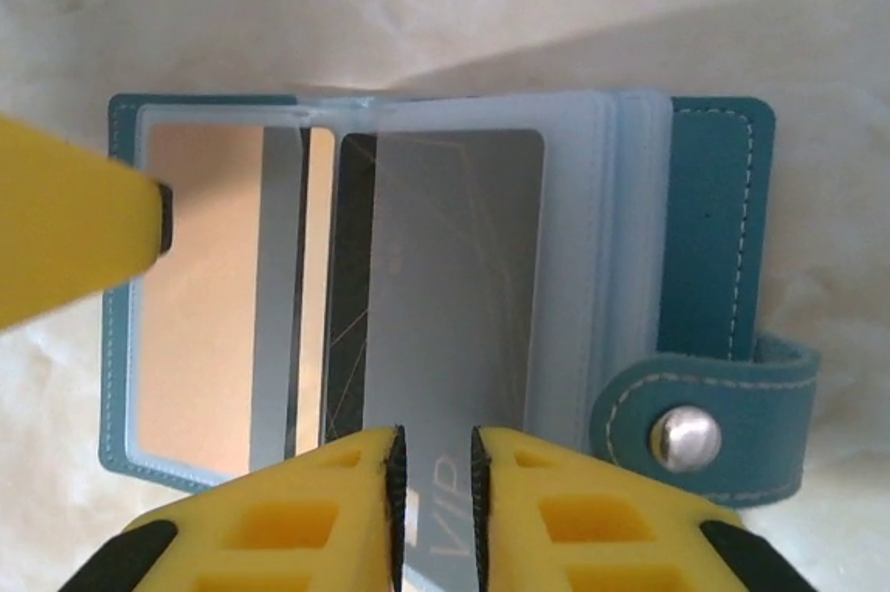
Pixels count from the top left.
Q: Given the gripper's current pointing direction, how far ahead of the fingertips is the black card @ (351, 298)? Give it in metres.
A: Roughly 0.043 metres.
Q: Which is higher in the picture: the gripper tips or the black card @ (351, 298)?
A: In the picture, the black card @ (351, 298) appears higher than the gripper tips.
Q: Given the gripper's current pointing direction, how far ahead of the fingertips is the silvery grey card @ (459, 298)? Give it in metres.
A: Roughly 0.026 metres.
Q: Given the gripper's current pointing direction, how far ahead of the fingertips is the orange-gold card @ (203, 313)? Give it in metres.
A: Roughly 0.058 metres.
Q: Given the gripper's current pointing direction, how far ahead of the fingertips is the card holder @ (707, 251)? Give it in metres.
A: Roughly 0.028 metres.
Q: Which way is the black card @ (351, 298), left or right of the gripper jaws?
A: The black card @ (351, 298)? left.
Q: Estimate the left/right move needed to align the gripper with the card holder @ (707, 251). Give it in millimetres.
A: My estimate is 48 millimetres to the right.
